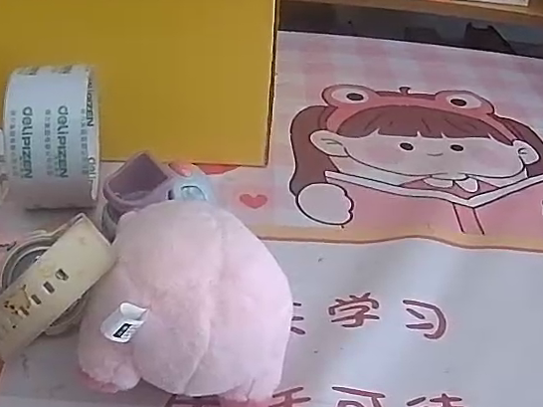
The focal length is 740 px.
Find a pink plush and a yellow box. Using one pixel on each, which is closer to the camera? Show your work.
Pink plush: at (214, 297), depth ≈ 26.6 cm
Yellow box: at (169, 14), depth ≈ 40.7 cm
Comparison: 26.6 < 40.7
Closer: pink plush
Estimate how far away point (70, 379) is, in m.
0.325
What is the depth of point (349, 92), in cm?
57.7
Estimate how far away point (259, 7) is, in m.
0.405
